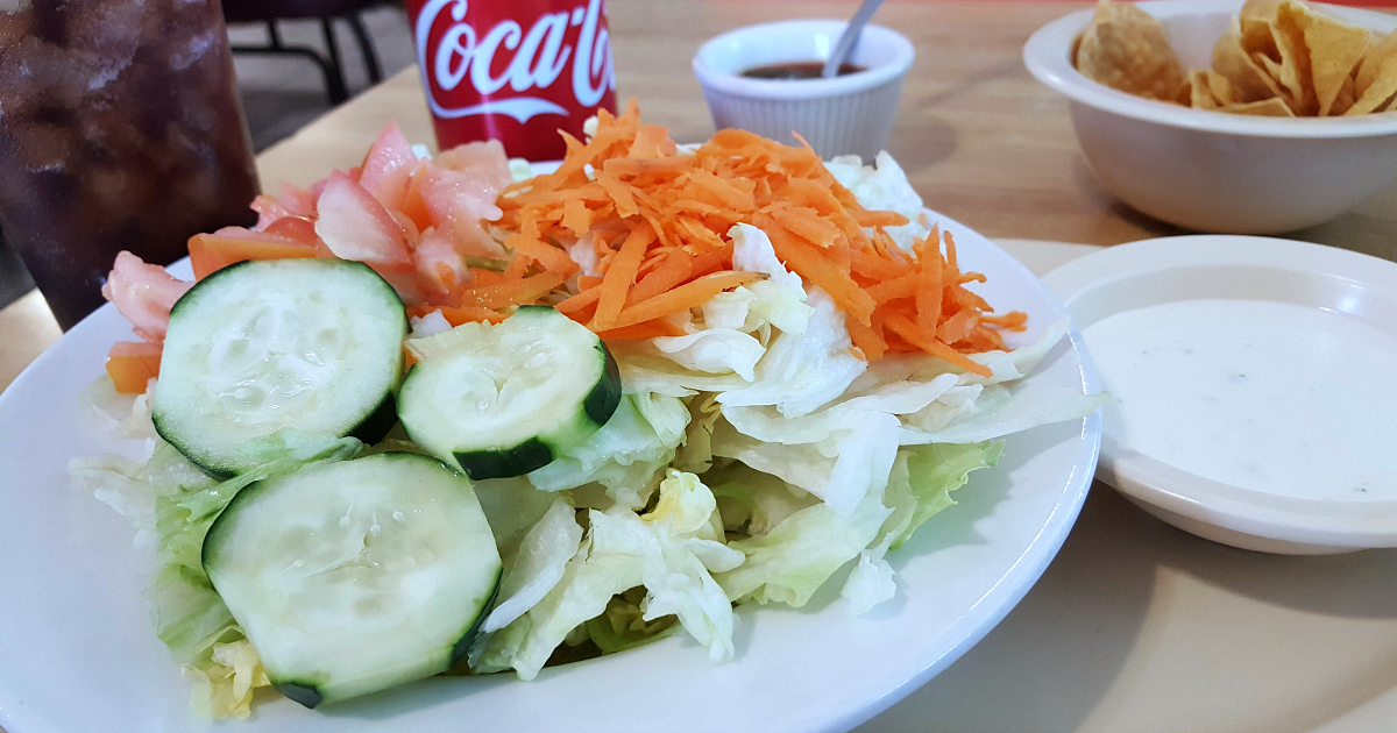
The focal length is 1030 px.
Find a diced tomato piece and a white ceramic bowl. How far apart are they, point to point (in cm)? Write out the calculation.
Diced tomato piece: at (247, 246), depth ~ 22.2 cm
White ceramic bowl: at (805, 100), depth ~ 34.0 cm
Offset in the image plane ~ 14.6 cm
Depth offset = 34.0 - 22.2 = 11.8 cm
Total distance = sqrt(offset in the image plane**2 + depth offset**2) = sqrt(14.6**2 + 11.8**2) = 18.8 cm
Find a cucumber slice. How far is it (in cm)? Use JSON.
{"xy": [355, 573], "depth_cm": 16.5}
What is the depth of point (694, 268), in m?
0.207
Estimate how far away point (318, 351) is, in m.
0.197
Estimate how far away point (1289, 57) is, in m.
0.303
